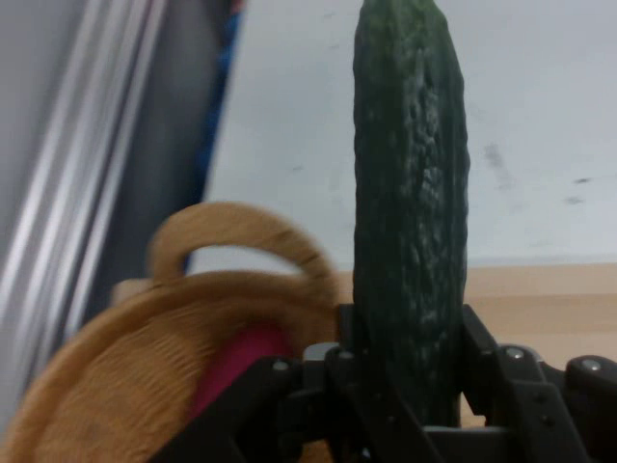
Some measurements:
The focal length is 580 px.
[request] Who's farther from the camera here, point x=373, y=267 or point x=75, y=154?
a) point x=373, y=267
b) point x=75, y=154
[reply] b)
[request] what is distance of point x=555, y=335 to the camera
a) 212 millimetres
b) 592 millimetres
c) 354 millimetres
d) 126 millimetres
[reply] c)
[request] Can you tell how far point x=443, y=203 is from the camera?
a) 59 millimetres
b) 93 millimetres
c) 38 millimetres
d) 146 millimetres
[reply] d)
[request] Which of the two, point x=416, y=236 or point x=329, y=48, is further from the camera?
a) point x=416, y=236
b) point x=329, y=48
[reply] b)
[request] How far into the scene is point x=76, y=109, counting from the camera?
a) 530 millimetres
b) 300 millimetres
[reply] a)
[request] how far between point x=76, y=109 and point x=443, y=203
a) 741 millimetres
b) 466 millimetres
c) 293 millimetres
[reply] b)
